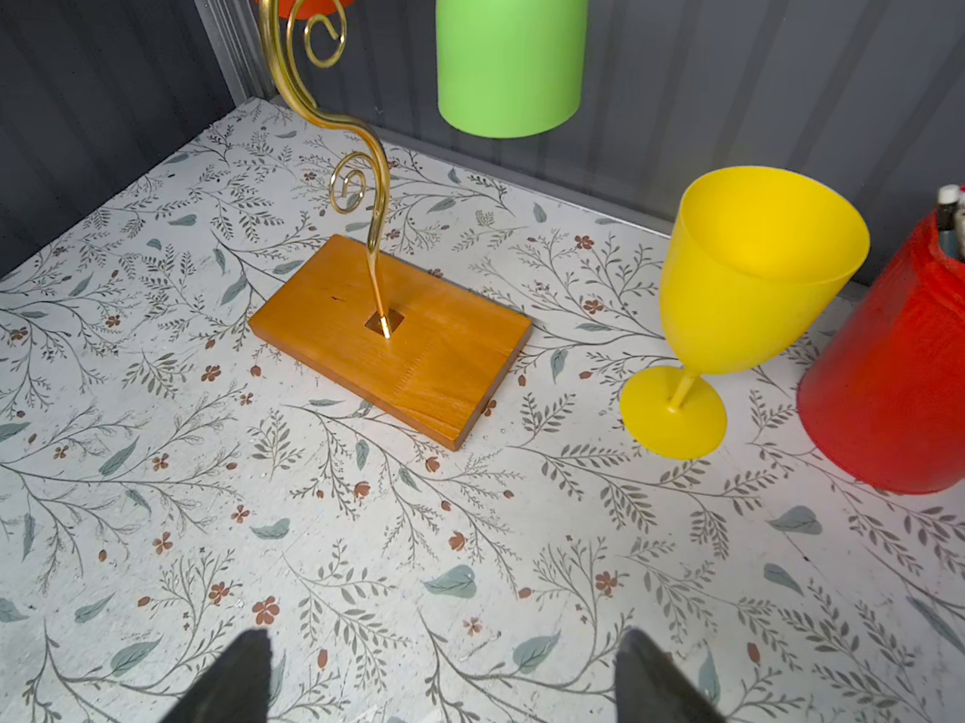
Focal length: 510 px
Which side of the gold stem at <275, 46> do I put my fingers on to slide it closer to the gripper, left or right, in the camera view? left
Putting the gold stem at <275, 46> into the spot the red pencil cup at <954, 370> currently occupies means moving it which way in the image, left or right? right
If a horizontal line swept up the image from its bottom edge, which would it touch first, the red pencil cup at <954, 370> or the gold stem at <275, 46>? the red pencil cup
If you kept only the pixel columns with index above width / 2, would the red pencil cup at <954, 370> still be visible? yes
